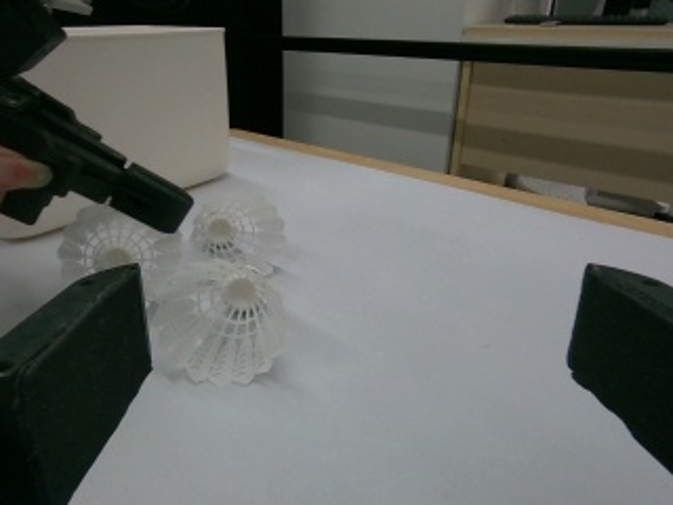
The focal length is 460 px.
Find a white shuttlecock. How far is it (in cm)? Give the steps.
Location: (219, 320)
Opposite edges: (219, 261), (219, 384)
Span in pixels = 384 − 261 = 123 px
Real span ≈ 6.2 cm
Depth = focal length × real span ÷ span in pixels = 460 × 6.2 ÷ 123 = 23.2 cm
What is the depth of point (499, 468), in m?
0.180
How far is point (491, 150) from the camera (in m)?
1.479
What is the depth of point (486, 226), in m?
0.383
